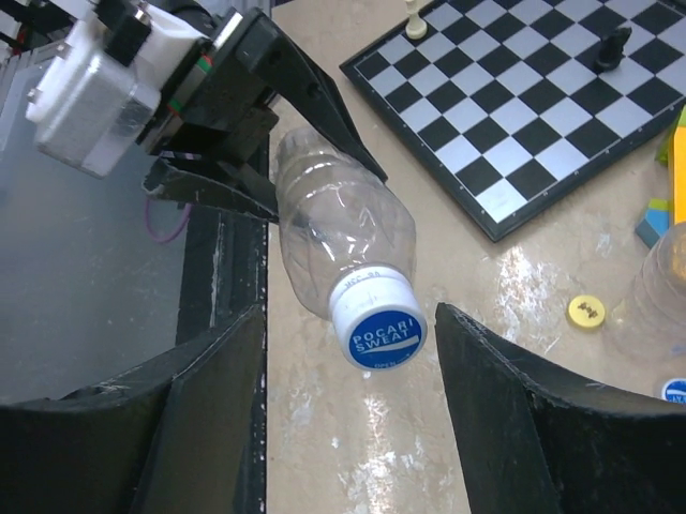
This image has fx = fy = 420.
> The yellow cap @ (584, 311) vs the white cap @ (379, 321), closer to tool tip? Use a full sentence.
Of the yellow cap @ (584, 311) and the white cap @ (379, 321), the fingers are closer to the white cap.
> How far do the arm's fingertips sit from the bottle @ (346, 230)? Use a full sentence.
Distance from the claw tips to the bottle @ (346, 230) is estimated at 3.2 centimeters.
